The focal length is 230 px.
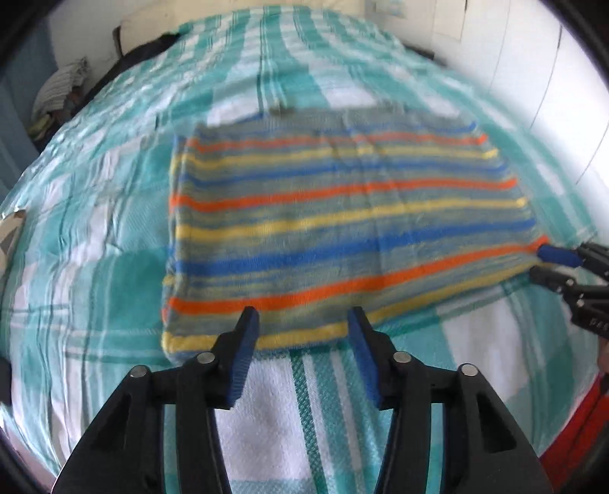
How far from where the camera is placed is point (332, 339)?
5.21 inches

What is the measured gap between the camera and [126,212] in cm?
19.6

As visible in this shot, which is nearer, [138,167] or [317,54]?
[138,167]

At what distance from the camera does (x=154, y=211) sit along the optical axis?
7.64 inches

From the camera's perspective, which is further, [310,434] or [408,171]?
[408,171]

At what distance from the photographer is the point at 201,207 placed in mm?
186

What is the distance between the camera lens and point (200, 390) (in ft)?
0.195

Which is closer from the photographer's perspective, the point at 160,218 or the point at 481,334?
the point at 481,334

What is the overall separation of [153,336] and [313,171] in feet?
0.627

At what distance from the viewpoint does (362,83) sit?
32.1cm

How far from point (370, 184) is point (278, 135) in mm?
123

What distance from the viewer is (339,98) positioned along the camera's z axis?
0.948 feet

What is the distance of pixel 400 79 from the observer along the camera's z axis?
35.2cm

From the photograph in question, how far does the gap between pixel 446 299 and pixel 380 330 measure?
56 mm

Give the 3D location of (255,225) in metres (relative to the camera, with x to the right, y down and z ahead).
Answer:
(-0.035, -0.021, 0.177)

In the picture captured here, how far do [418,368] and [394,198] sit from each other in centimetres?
15.2

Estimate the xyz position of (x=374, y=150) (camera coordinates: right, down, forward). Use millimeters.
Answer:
(77, -107, 222)
